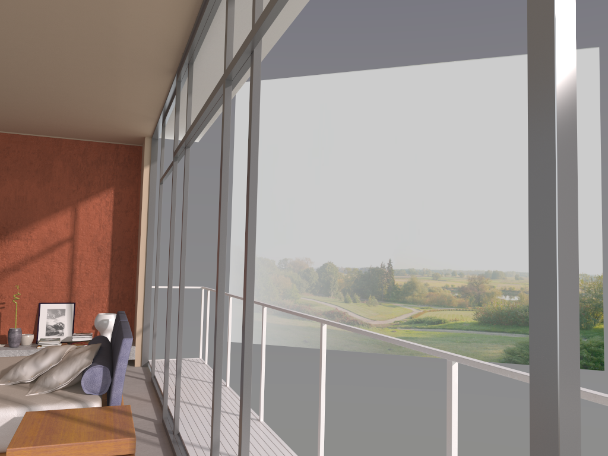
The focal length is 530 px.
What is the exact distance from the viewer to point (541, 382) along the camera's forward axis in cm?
68

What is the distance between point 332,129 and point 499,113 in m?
7.21

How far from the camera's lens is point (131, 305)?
770cm

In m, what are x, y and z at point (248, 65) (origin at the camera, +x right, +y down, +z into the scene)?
(-0.27, -0.78, 2.52)

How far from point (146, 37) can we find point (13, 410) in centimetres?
277

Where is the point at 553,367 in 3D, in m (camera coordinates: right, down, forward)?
(0.31, 0.18, 0.66)

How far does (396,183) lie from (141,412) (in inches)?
764

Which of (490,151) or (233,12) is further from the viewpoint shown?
(490,151)

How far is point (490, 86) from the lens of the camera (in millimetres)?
22211

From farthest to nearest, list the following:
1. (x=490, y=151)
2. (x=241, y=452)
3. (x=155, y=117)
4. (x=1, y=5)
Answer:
1. (x=490, y=151)
2. (x=155, y=117)
3. (x=1, y=5)
4. (x=241, y=452)

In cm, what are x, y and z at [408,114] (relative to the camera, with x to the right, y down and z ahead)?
(463, -499, 2324)

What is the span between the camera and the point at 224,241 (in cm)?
268

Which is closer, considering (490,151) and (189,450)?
(189,450)

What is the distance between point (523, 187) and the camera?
70.5ft

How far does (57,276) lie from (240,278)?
1801 cm

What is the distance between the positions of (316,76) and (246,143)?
15.2ft

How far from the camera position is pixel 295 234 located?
2456 centimetres

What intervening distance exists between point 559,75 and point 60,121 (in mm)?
6949

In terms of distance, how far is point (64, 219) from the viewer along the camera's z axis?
7452 millimetres

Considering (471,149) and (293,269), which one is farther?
(293,269)

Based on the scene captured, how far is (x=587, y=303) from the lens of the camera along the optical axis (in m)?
20.4

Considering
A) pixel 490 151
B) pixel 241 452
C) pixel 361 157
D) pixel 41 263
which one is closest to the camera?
pixel 241 452

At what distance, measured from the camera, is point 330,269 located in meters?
23.9
